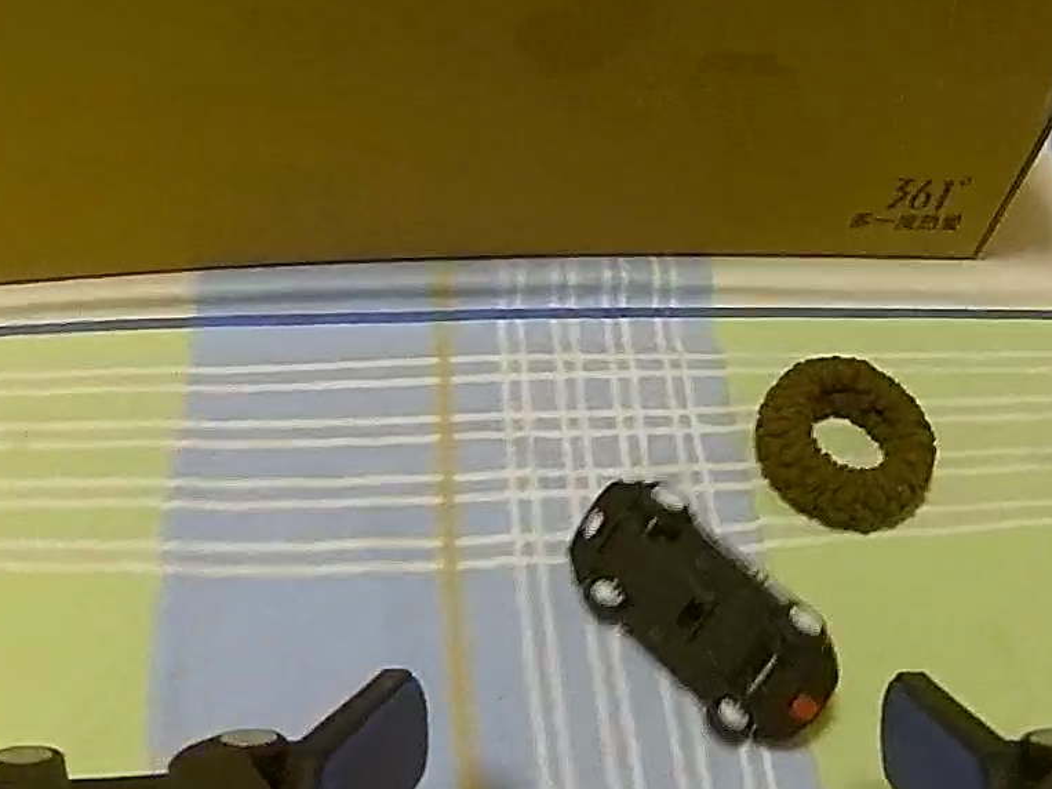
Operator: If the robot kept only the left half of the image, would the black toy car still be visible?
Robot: no
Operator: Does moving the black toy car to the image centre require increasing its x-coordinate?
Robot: no
